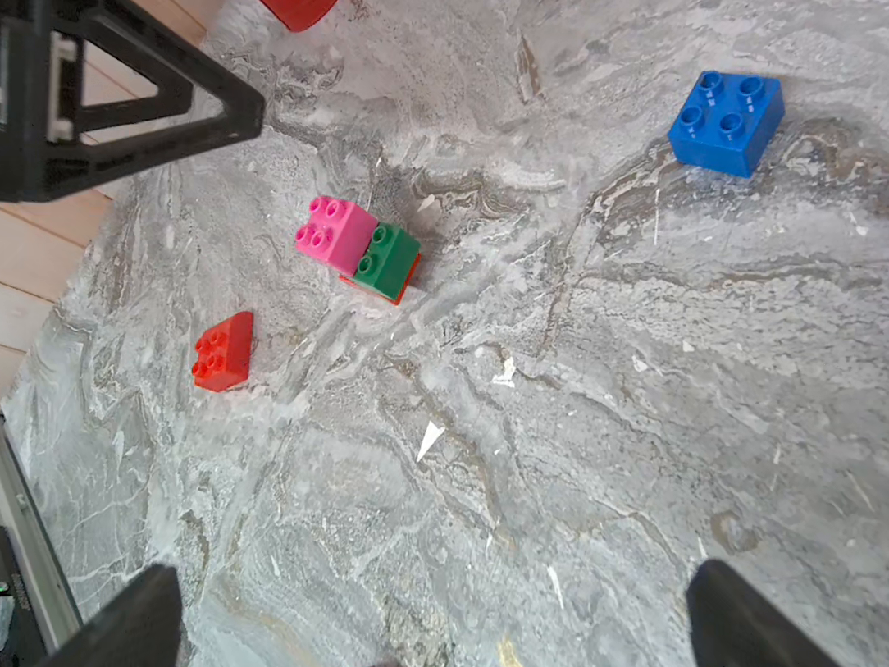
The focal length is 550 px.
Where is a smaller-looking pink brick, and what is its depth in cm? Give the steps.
Location: (335, 235)
Edge pixels: (322, 260), (351, 203)
Size in the image = √((351 − 322)² + (260 − 203)²) = 64 px
Physical size ≈ 3.2 cm
Depth = focal length × physical size / size in the image = 550 × 3.2 / 64 = 27.5 cm
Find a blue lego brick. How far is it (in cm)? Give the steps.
Location: (729, 116)
Edge pixels: (687, 100), (768, 140)
Size in the image = √((768 − 687)² + (140 − 100)²) = 90 px
Physical size ≈ 3.5 cm
Depth = focal length × physical size / size in the image = 550 × 3.5 / 90 = 21.4 cm
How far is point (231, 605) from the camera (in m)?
0.308
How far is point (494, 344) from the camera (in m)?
0.273
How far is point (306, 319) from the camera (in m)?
0.365
